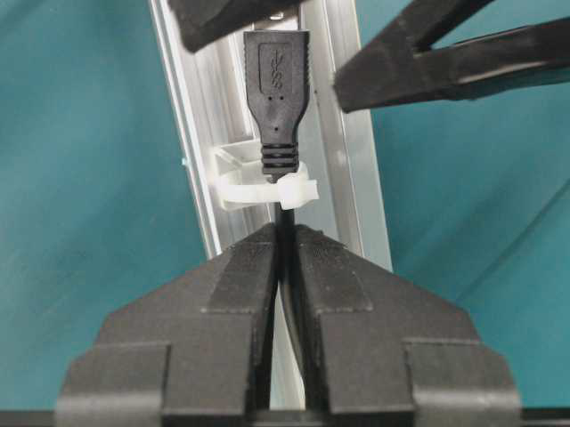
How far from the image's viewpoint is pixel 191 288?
0.324 feet

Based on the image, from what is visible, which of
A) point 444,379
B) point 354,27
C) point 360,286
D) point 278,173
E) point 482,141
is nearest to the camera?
point 444,379

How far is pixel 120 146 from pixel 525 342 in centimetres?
19.8

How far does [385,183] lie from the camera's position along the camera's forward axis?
0.744ft

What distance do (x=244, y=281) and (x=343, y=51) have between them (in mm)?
103

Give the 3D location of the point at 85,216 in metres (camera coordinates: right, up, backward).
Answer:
(-0.066, 0.002, -0.194)

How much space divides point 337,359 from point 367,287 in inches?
0.93

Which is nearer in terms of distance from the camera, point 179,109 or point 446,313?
point 446,313

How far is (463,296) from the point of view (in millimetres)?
250

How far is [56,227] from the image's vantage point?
0.631 feet

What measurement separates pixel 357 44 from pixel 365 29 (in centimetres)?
3.4

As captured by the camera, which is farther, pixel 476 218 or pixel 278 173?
pixel 476 218

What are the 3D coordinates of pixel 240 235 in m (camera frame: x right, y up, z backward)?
(-0.013, -0.004, -0.184)

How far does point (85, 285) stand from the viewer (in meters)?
0.199

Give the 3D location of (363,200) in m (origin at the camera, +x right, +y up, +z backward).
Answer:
(0.028, 0.007, -0.195)

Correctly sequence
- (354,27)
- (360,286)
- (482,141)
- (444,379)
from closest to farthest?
(444,379) → (360,286) → (354,27) → (482,141)

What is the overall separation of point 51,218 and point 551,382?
23.5 centimetres

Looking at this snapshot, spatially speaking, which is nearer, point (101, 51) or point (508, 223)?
point (101, 51)

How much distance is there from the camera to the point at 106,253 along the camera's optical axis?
0.655 feet

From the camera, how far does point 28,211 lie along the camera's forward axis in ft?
0.619

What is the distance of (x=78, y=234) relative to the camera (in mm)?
195

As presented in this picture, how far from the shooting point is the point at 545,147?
0.808 feet

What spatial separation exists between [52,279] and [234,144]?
0.261ft
